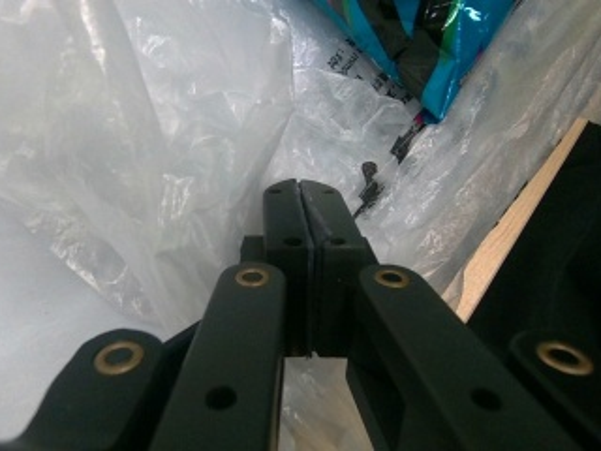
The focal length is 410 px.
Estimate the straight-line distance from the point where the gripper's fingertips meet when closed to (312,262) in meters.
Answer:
0.027

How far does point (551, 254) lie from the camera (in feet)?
0.745

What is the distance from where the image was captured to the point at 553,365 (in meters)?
0.059

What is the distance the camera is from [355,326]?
3.25 inches

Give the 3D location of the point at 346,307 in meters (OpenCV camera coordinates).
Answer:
(0.009, 0.017, 0.084)

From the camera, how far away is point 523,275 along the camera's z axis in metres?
0.222

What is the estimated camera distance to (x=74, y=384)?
51mm

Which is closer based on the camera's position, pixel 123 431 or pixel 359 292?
pixel 123 431

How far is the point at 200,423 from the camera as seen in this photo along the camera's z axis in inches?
1.84

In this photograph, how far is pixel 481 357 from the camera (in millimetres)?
58

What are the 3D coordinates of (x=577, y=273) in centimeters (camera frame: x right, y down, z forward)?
(14.6, 2.5, 22.6)

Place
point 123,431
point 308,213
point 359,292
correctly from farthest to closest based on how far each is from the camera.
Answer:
point 308,213 → point 359,292 → point 123,431

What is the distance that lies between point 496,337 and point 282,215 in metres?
0.166

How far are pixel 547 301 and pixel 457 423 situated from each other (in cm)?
20.3

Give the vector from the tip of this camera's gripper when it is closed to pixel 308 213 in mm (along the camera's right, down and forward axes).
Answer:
(0, -5, -13)

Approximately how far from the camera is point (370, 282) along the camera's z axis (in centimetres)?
7.4

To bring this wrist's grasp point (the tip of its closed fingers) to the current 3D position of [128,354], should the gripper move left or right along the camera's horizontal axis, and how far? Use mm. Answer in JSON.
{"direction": "left", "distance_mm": 27}

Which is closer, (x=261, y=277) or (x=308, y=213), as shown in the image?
(x=261, y=277)

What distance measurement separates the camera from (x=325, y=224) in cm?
9.0

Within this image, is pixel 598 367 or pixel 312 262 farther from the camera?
pixel 312 262

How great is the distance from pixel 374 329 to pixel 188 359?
0.101ft

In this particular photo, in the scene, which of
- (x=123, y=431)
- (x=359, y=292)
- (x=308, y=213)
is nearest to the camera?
(x=123, y=431)

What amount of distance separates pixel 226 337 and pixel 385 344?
0.025 m

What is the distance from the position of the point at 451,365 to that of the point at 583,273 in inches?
8.37

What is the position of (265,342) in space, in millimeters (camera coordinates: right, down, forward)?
(-5, 17, 60)

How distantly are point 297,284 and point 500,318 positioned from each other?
16.8cm
